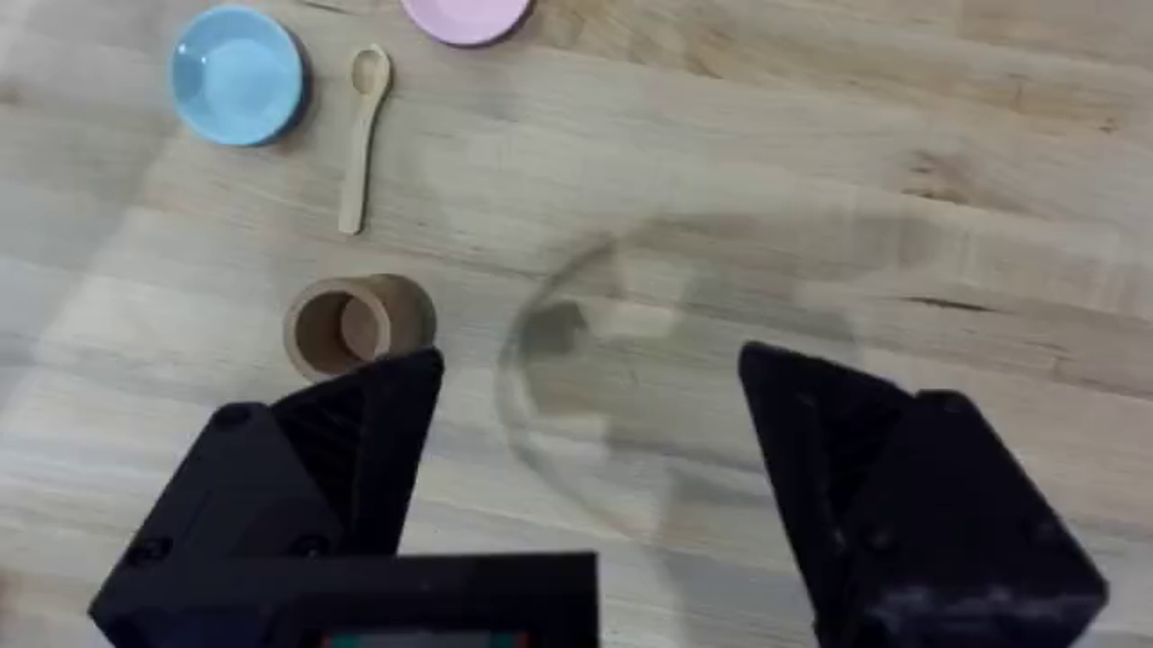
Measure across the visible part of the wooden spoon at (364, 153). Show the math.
Real span ~ 11.1 cm
Edges: (358, 233), (373, 43)
Span in pixels = sqrt((373 - 358)**2 + (233 - 43)**2) = 191 px
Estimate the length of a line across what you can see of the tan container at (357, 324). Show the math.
Real span ~ 8.3 cm
Edges: (285, 342), (427, 296)
Span in pixels = sqrt((427 - 285)**2 + (342 - 296)**2) = 149 px
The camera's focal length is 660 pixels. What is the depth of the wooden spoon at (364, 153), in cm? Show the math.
Depth = focal length * real span / span in pixels = 660 * 11.1 / 191 = 38.4 cm
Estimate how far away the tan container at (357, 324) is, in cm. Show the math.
Depth = focal length * real span / span in pixels = 660 * 8.3 / 149 = 36.8 cm
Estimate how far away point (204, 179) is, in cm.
39.6
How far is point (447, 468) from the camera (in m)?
0.405
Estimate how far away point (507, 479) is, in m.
0.404
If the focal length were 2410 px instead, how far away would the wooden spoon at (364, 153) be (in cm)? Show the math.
Depth = focal length * real span / span in pixels = 2410 * 11.1 / 191 = 140.1 cm
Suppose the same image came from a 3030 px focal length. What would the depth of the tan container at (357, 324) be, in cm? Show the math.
Depth = focal length * real span / span in pixels = 3030 * 8.3 / 149 = 168.8 cm
